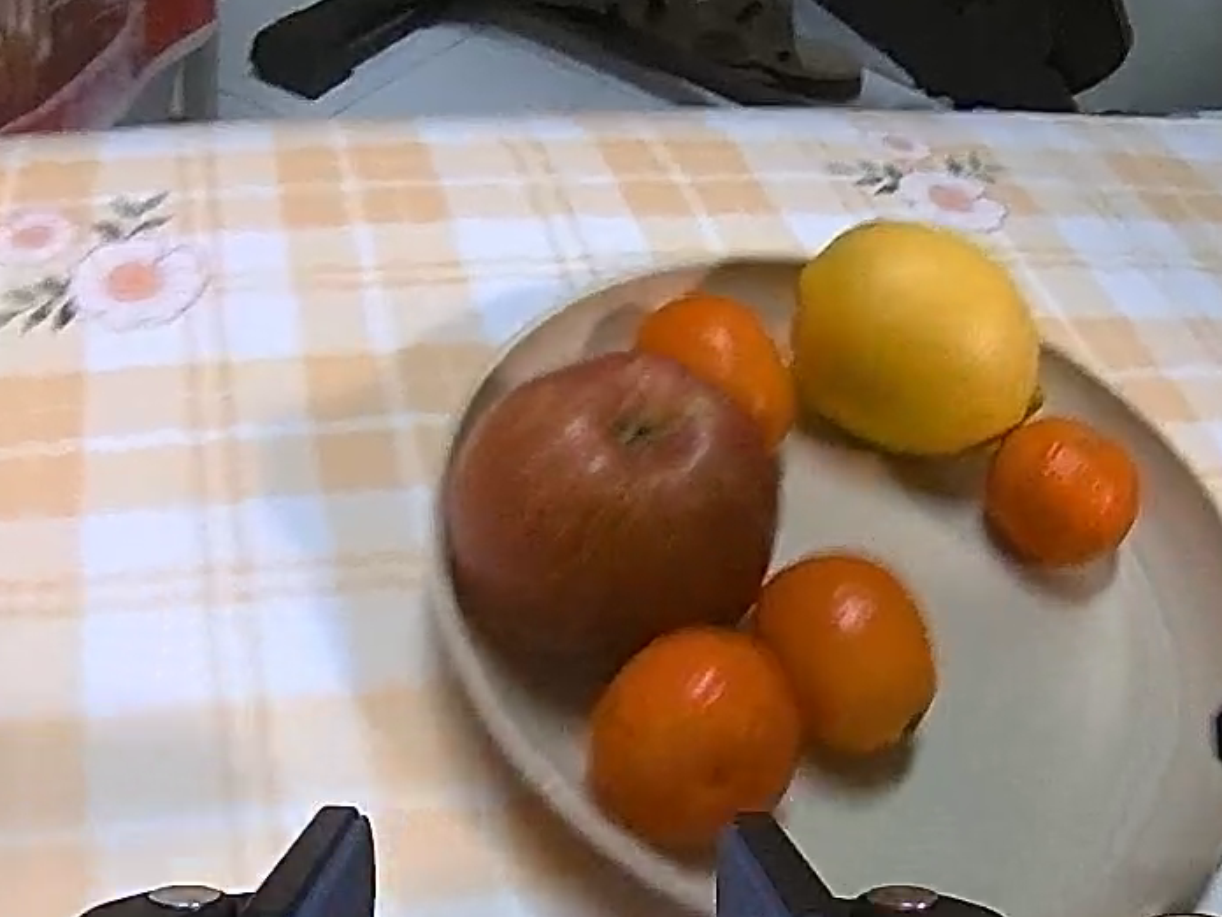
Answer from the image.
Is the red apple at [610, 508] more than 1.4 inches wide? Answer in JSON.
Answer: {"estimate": true}
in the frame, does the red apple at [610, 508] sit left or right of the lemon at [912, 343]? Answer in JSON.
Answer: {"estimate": "left"}
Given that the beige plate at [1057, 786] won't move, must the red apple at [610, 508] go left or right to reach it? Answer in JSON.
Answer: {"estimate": "right"}
